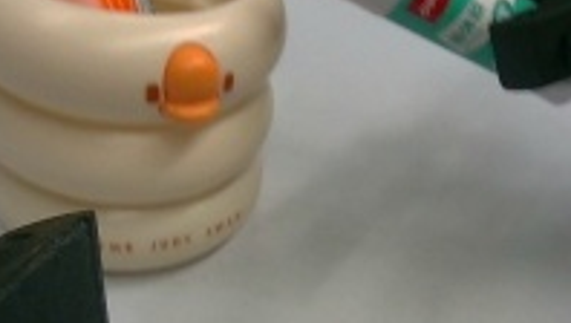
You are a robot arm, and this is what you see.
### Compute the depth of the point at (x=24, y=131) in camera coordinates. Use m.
0.195 m

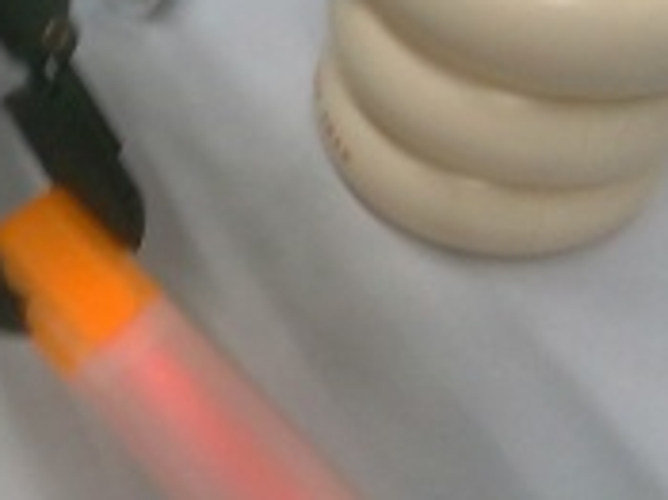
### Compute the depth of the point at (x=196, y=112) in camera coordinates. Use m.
0.265 m

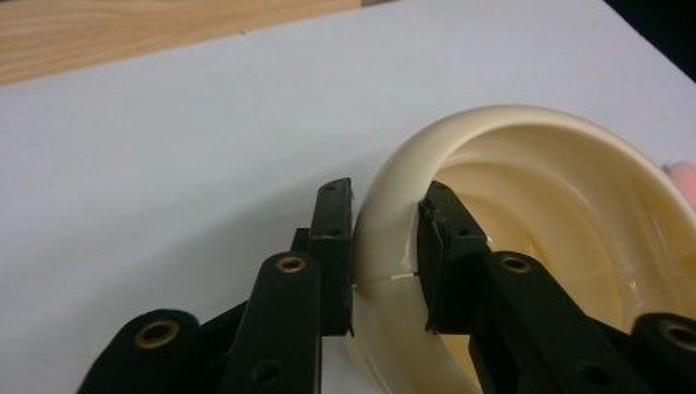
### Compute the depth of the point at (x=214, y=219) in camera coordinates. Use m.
0.192 m

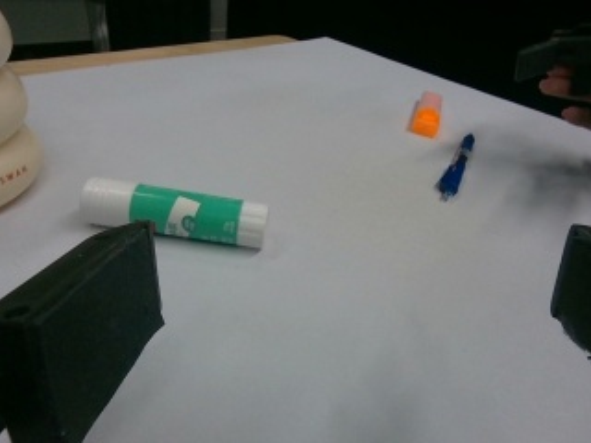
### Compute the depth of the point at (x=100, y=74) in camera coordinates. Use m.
0.402 m

